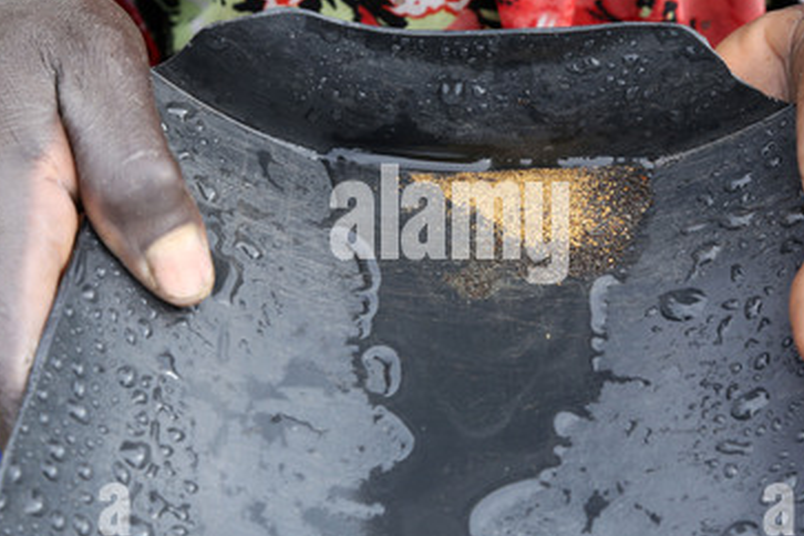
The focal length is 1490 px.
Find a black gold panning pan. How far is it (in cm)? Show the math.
Pixel: (439, 331)
Edge pixels: (34, 370), (791, 277)
Size in the image = sqrt((791 - 34)**2 + (370 - 277)**2) = 763 px
Physical size ~ 19.5 cm
Depth = focal length * physical size / size in the image = 1490 * 19.5 / 763 = 38.1 cm
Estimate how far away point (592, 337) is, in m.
0.39
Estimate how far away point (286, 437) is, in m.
0.36
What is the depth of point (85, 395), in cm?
34.5
